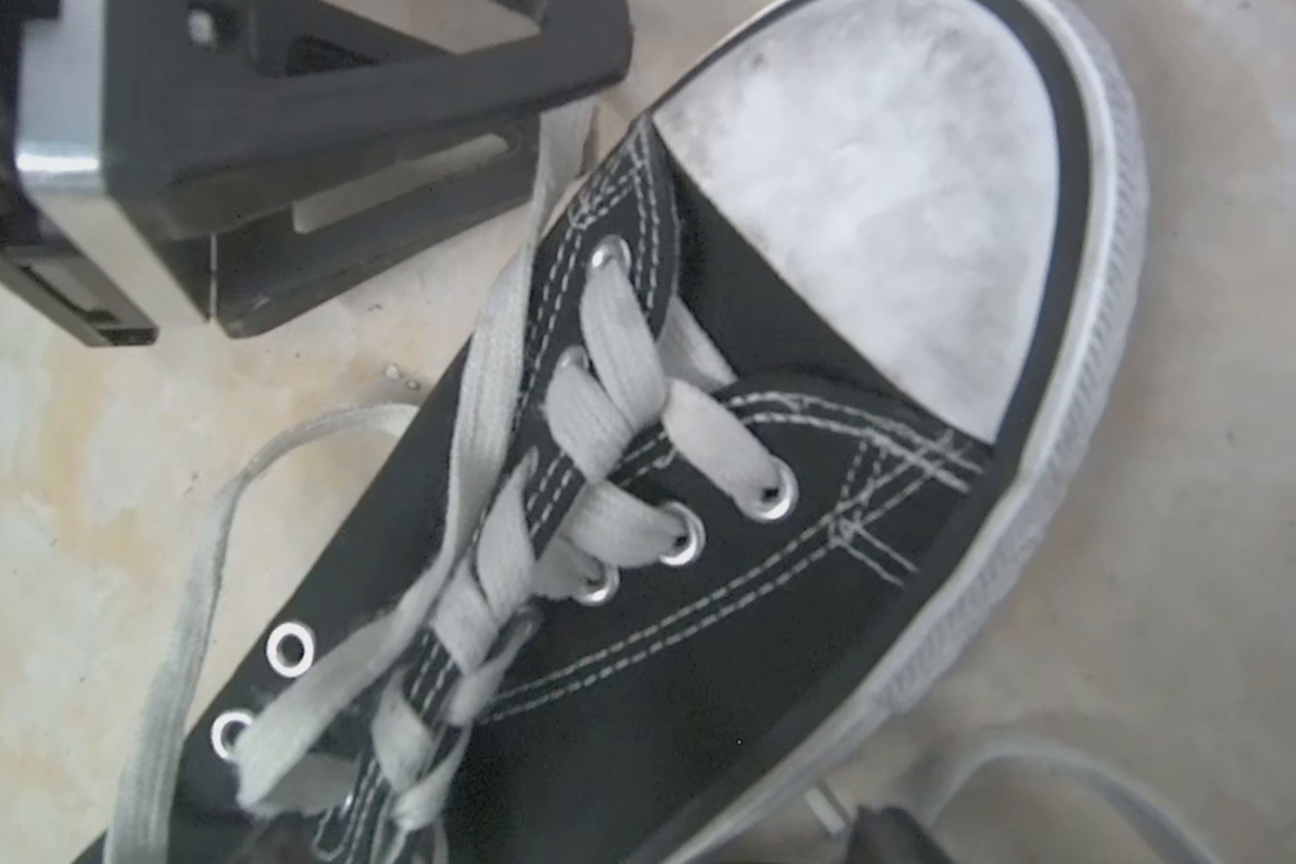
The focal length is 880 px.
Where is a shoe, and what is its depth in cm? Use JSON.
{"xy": [701, 517], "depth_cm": 12.9}
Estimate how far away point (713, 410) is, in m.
0.126
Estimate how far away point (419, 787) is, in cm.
12.5
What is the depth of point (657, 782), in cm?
12.7
